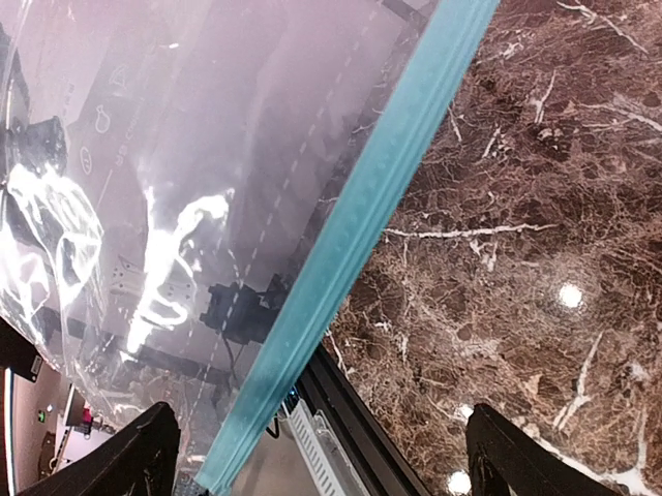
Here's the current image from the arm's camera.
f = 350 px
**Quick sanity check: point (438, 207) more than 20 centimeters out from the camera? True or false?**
True

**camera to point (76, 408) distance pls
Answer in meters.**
About 0.776 meters.

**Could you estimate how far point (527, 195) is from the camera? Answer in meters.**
I'd say 0.277 meters.

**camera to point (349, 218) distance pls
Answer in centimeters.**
Roughly 9.1 centimeters.

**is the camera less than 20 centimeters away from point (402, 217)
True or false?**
False

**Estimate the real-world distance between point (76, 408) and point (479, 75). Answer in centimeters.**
Roughly 120.1 centimeters in a straight line.

